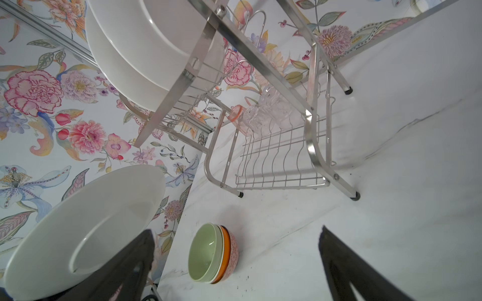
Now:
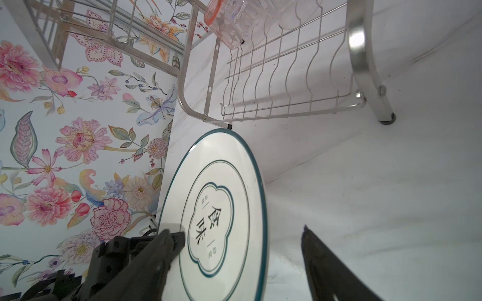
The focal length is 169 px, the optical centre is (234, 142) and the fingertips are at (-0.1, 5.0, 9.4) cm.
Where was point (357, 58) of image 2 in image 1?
[314, 158]
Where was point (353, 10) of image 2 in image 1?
[308, 133]
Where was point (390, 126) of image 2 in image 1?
[357, 202]
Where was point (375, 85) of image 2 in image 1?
[329, 173]
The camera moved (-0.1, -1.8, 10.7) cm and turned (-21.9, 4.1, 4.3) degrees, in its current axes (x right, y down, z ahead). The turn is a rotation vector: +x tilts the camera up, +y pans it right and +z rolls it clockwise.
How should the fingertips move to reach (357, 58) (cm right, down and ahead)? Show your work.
Same point in image 1: (314, 158)
Lens distortion: small
Corrected for the turn = (314, 158) rotated by (21.9, -4.1, -4.3) degrees = (301, 87)
Parallax in x = 301 - 357 = -56 px
Pixels from centre = 301 - 234 = 67 px
Depth = (focal length × move right - pixels from centre × move ahead) / parallax = (169 × (-0.1) - 67 × 10.7) / (-56) = (-16.9 - 716.9) / (-56) = -733.8 / (-56) = 13.1 cm
Right of the camera ≈ 9.6 cm
Down from the camera ≈ -6.1 cm
From the fingertips = (right, down, depth) - fingertips = (9.6, -6.1, 13.1) - (-0.1, 5.0, 9.4) = (9.7, -11.1, 3.7) cm
Would the fingertips close on that exact spot? no
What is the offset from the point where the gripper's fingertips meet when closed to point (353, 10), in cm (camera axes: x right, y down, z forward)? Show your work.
Same point in image 1: (308, 133)
Lens distortion: small
Corrected for the turn = (308, 133) rotated by (21.9, -4.1, -4.3) degrees = (297, 59)
Parallax in x = 297 - 353 = -56 px
Pixels from centre = 297 - 234 = 63 px
Depth = (focal length × move right - pixels from centre × move ahead) / parallax = (169 × (-0.1) - 63 × 10.7) / (-56) = (-16.9 - 674.1) / (-56) = -691 / (-56) = 12.3 cm
Right of the camera ≈ 8.7 cm
Down from the camera ≈ -9.0 cm
From the fingertips = (right, down, depth) - fingertips = (8.7, -9.0, 12.3) - (-0.1, 5.0, 9.4) = (8.8, -14.0, 2.9) cm
Would the fingertips close on that exact spot? no
